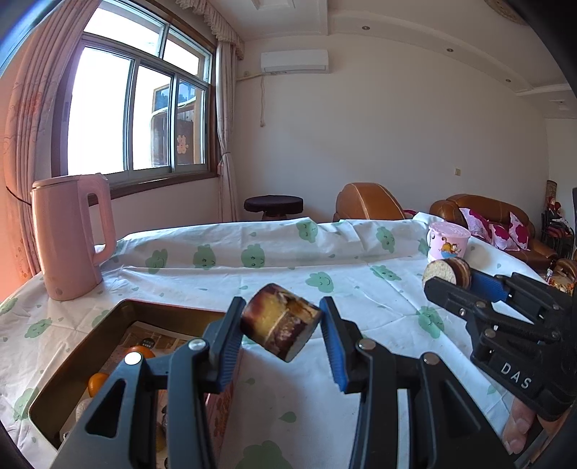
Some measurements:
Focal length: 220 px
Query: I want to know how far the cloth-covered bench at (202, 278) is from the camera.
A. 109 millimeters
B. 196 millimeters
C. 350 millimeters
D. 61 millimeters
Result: C
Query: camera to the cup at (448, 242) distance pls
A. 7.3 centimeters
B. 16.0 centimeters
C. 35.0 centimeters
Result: C
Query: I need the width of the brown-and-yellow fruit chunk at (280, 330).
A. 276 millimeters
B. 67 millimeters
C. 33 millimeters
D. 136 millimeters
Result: C
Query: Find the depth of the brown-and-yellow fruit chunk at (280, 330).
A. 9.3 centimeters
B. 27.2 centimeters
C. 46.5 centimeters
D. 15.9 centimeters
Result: A
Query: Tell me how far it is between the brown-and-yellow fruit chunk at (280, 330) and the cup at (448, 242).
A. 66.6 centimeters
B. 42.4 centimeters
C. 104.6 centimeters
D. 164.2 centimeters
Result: B
